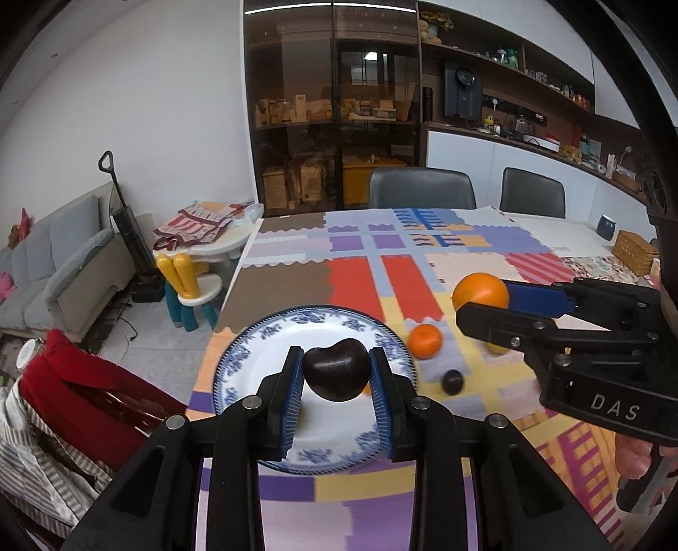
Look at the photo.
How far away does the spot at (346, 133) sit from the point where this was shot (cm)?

119.6 centimeters

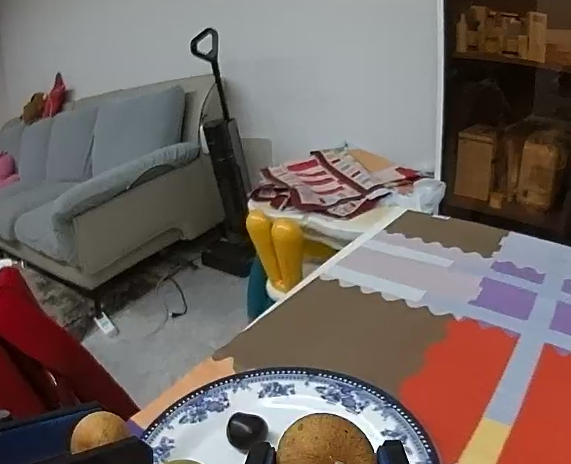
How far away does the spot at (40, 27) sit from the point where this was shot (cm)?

289.0 centimeters

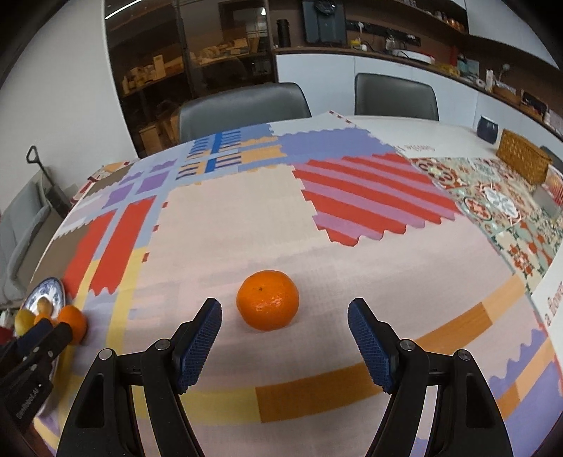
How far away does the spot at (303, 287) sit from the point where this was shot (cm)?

16.2 centimeters

